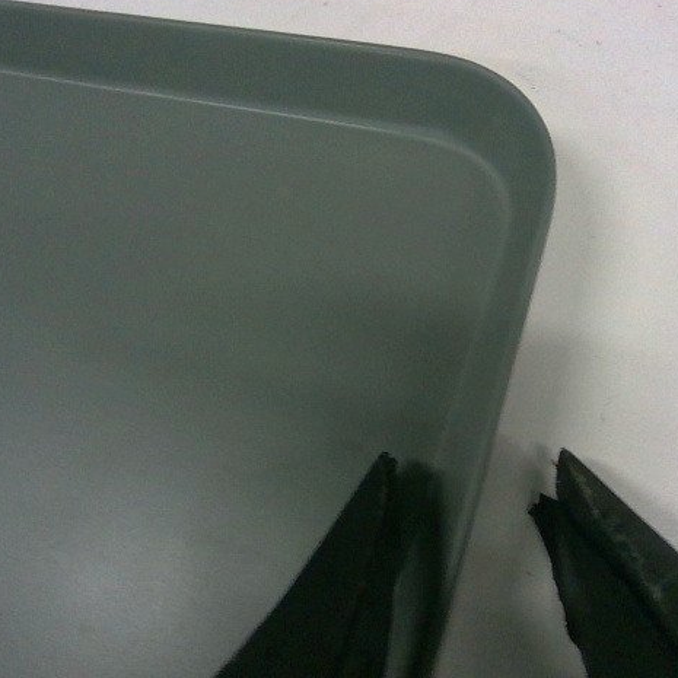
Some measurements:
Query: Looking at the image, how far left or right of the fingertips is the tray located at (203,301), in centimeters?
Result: Left 5.4 centimetres.
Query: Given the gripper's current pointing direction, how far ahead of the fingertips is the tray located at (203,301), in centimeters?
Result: 3.3 centimetres.
